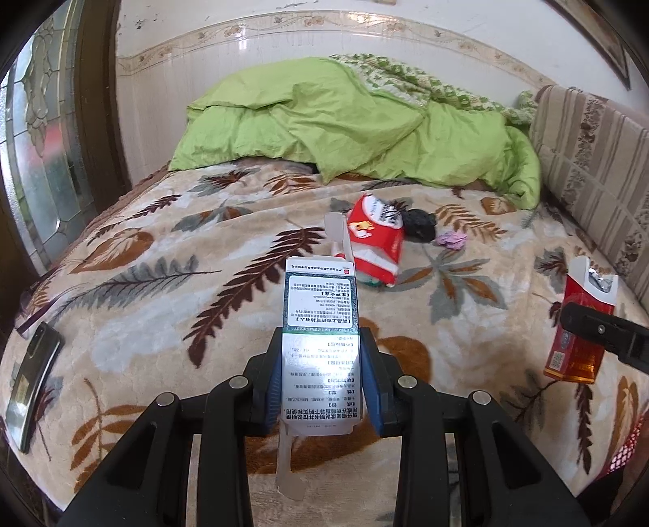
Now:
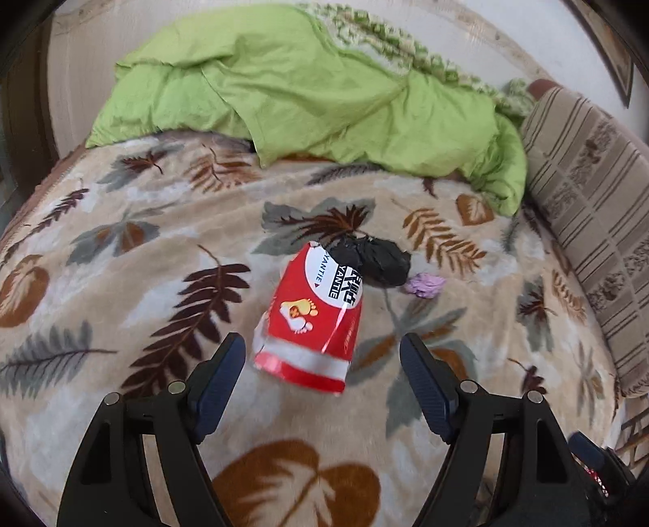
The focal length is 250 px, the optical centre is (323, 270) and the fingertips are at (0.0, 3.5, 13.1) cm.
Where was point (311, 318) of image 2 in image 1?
[370, 230]
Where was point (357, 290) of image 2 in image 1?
[398, 218]
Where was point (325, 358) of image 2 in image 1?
[381, 257]
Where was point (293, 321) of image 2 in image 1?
[358, 232]
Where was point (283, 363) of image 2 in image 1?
[353, 257]
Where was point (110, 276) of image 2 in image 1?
[218, 230]
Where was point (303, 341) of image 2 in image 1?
[366, 242]
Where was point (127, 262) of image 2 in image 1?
[231, 223]
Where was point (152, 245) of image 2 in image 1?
[251, 216]
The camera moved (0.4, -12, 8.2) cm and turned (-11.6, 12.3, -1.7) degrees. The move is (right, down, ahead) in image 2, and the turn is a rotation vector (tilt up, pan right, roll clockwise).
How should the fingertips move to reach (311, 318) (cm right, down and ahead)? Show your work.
In image 1: (370, 230)
Lens distortion: small
Corrected for the turn = (370, 230) rotated by (11.6, -12.3, 1.7) degrees = (319, 177)
Shift in y = 177 - 318 = -141 px
Pixels from centre = 177 - 270 = -93 px
Depth = (focal length · move down - pixels from centre · move ahead) / shift = (250 · (-12) - (-93) · 8.2) / (-141) = (-3000 - (-762.6)) / (-141) = -2237.4 / (-141) = 15.9 cm
Right of the camera = (x - centre x) · depth / focal length = (311 - 323) · 15.9 / 250 = -0.8 cm
Down from the camera = (y - centre y) · depth / focal length = (318 - 270) · 15.9 / 250 = 3.1 cm
Offset = (right, down, depth) - fingertips = (-0.8, 3.1, 15.9) - (0.0, 3.5, 13.1) = (-0.8, -0.4, 2.8) cm
If I closed now, would that point be between the fingertips? no
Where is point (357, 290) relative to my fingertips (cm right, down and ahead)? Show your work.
In image 1: (398, 218)
Lens distortion: small
Corrected for the turn = (398, 218) rotated by (11.6, -12.3, 1.7) degrees = (347, 167)
Shift in y = 167 - 290 = -123 px
Pixels from centre = 167 - 270 = -103 px
Depth = (focal length · move down - pixels from centre · move ahead) / shift = (250 · (-12) - (-103) · 8.2) / (-123) = (-3000 - (-844.6)) / (-123) = -2155.4 / (-123) = 17.5 cm
Right of the camera = (x - centre x) · depth / focal length = (357 - 323) · 17.5 / 250 = 2.4 cm
Down from the camera = (y - centre y) · depth / focal length = (290 - 270) · 17.5 / 250 = 1.4 cm
Offset = (right, down, depth) - fingertips = (2.4, 1.4, 17.5) - (0.0, 3.5, 13.1) = (2.4, -2.1, 4.4) cm
If I closed now, would that point be between the fingertips? no
